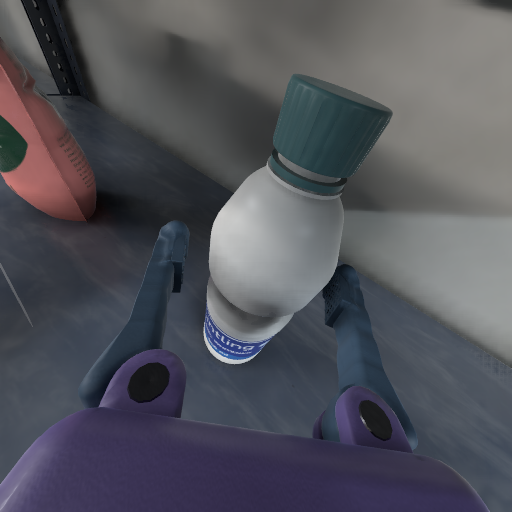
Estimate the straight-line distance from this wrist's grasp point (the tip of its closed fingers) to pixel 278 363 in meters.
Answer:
0.127

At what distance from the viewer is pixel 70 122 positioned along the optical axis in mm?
401

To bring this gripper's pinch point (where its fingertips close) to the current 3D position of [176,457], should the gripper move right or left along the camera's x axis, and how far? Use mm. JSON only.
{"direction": "left", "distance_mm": 17}

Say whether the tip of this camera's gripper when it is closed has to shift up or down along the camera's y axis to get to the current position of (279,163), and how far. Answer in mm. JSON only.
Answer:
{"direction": "up", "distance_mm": 34}

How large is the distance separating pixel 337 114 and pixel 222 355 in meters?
0.181

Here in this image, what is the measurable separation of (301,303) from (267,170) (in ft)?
0.199

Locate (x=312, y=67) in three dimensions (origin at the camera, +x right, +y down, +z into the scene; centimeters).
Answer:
(6.7, -22.4, 22.5)

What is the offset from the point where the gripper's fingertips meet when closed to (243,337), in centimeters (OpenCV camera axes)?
(-1.2, 5.0, -1.3)

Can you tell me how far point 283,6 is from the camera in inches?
8.31

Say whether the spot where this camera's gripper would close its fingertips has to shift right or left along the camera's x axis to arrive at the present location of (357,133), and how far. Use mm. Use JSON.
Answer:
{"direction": "right", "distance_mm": 23}

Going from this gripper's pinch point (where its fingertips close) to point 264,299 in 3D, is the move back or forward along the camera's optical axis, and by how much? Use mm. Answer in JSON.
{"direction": "back", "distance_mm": 53}

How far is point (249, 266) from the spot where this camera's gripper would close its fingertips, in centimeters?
6.1

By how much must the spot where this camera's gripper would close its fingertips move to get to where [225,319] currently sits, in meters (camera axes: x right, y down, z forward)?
(-0.023, 0.036, -0.019)

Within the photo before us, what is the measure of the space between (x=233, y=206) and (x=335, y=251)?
1.86 inches

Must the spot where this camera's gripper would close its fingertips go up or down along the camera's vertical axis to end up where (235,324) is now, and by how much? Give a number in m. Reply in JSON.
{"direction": "down", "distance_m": 0.039}

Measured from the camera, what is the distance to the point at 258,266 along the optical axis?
74mm

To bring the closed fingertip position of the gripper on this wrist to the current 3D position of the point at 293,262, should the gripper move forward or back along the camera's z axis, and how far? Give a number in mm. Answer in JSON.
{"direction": "back", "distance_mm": 64}

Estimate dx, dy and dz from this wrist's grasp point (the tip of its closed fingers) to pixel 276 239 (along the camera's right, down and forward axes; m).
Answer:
(0.004, -0.009, -0.067)

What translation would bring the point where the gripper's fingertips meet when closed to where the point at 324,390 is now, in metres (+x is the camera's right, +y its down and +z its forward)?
(0.066, 0.133, 0.056)

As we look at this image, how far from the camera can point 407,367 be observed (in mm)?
229
